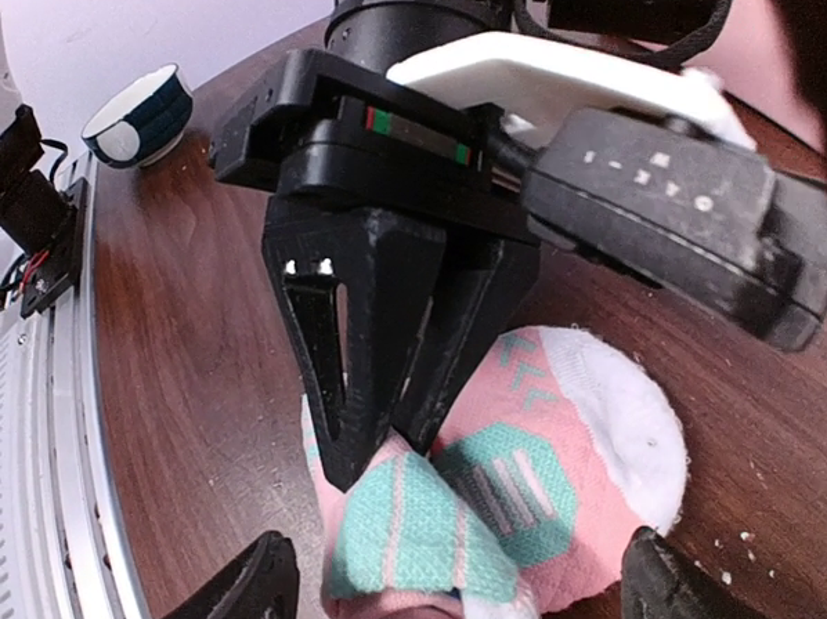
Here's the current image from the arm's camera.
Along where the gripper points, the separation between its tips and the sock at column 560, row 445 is 2 inches.
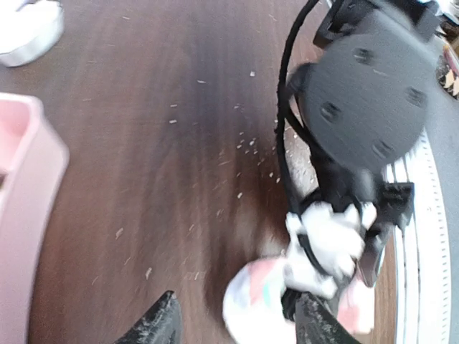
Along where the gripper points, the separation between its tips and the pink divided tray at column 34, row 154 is 3 inches.
